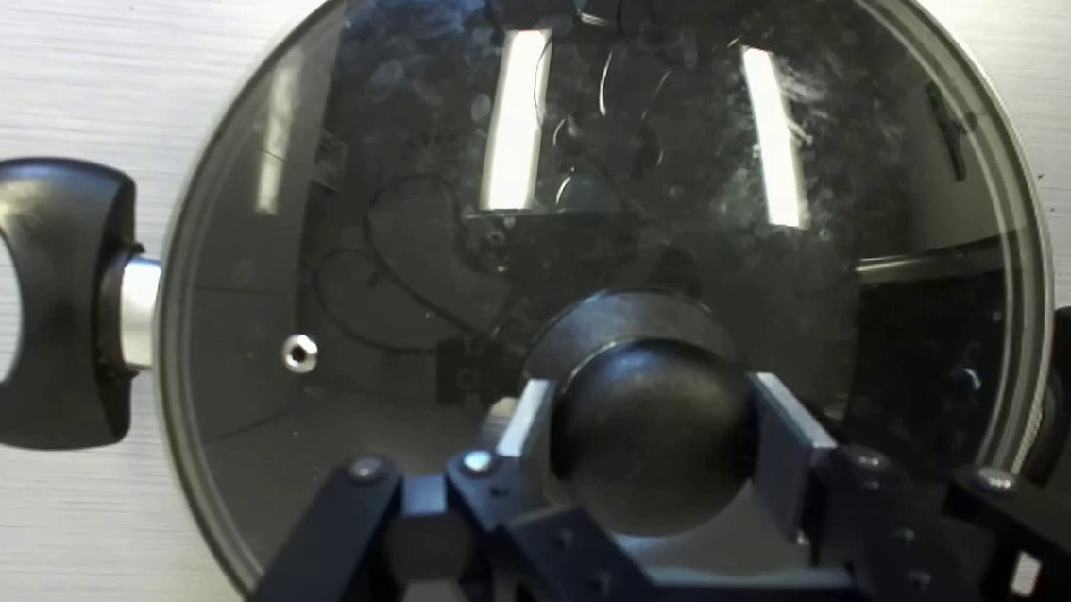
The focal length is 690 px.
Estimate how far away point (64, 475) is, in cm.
32.2
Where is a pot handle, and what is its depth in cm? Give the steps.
Location: (63, 302)
Opposite edges: (35, 158), (35, 449)
Apparent size = 449 - 158 = 291 px
Physical size ~ 8.6 cm
Depth = focal length * physical size / apparent size = 690 * 8.6 / 291 = 20.4 cm
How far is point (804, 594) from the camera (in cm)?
9.5
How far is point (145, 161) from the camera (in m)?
0.289
